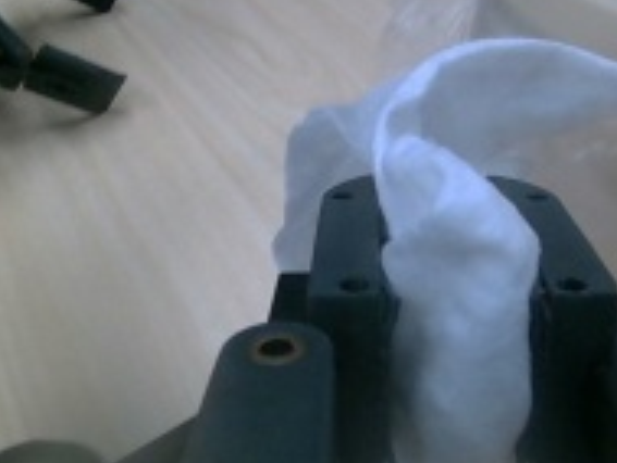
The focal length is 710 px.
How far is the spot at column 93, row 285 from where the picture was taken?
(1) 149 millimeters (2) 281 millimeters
2
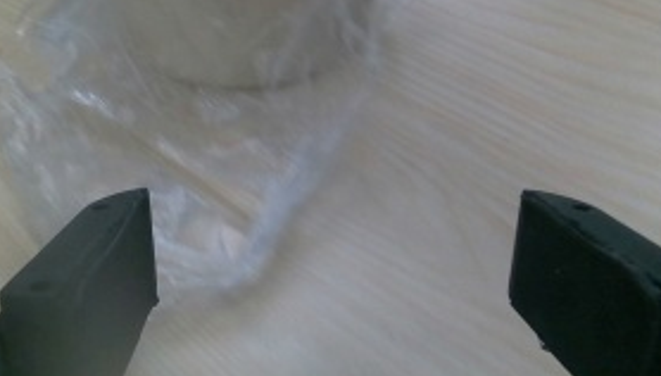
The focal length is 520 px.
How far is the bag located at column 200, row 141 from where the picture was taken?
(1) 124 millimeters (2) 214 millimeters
2
